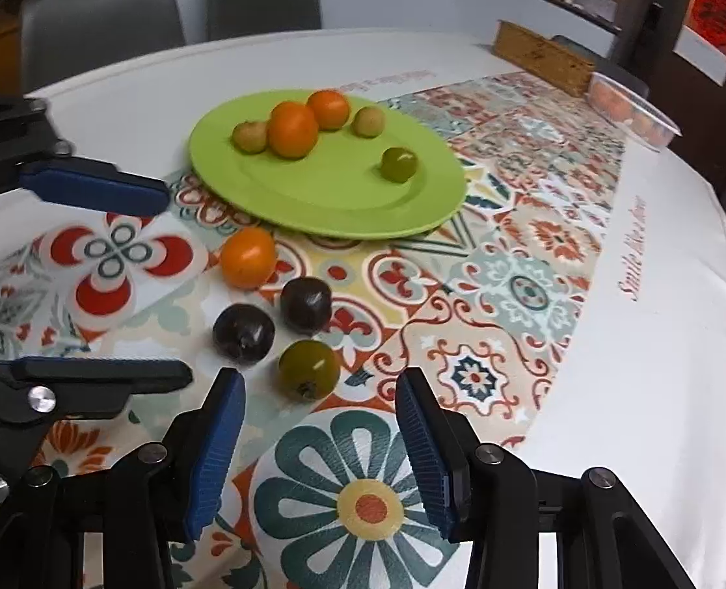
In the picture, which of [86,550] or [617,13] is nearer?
[86,550]

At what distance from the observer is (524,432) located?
0.196m

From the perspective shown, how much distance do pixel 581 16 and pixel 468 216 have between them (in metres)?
1.812

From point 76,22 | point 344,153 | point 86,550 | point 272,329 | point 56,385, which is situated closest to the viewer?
point 56,385

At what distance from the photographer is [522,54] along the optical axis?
0.812 meters

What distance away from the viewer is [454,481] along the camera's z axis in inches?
3.06

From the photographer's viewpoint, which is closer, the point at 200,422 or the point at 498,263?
the point at 200,422

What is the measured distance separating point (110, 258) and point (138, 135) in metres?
0.159

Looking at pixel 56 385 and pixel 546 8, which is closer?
pixel 56 385

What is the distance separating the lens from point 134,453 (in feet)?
0.238

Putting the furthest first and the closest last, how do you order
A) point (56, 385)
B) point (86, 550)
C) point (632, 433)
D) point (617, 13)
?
point (617, 13) > point (632, 433) > point (86, 550) > point (56, 385)

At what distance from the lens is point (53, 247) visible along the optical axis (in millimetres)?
198

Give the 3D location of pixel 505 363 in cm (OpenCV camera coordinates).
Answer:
(8.4, 4.1, 22.4)

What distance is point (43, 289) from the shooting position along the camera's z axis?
0.178 metres

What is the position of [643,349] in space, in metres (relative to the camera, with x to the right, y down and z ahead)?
(0.225, 0.047, 0.261)

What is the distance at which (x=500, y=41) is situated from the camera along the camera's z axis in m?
0.829

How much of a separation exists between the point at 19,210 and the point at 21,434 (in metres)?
0.234

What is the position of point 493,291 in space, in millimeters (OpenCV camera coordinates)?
(88, -1, 260)

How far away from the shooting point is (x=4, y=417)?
6.6 centimetres

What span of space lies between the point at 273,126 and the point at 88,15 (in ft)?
2.387

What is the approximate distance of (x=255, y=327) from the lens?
0.176 meters

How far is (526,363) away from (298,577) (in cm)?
17.2

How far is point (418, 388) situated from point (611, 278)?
0.290 meters
